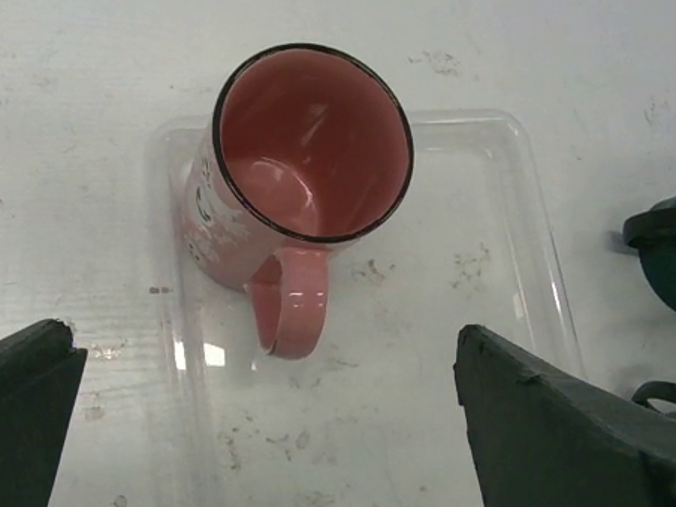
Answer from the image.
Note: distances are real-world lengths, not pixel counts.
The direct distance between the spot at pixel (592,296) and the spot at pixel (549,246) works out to 4 centimetres.
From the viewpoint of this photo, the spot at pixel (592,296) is 45 centimetres away.
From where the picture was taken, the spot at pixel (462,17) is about 47 centimetres away.
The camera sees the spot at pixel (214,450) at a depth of 33 centimetres.
